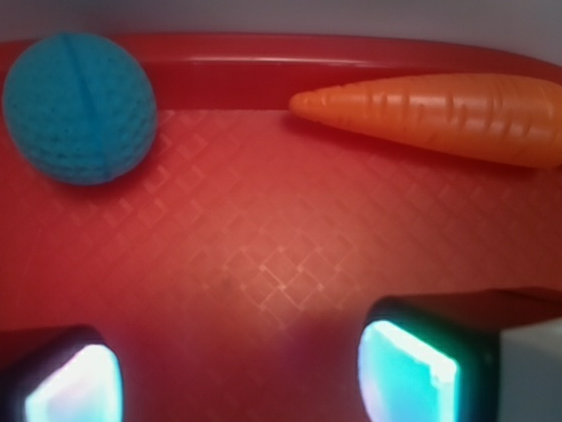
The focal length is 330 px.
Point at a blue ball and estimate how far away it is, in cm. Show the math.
Pixel: (81, 111)
Opposite edges: (3, 108), (155, 108)
Apparent span = 155 - 3 = 152 px
Physical span ~ 4.0 cm
Distance = focal length * physical span / apparent span = 330 * 4.0 / 152 = 8.7 cm
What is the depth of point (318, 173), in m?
0.107
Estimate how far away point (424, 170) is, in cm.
10.7
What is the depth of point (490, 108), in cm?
9.0
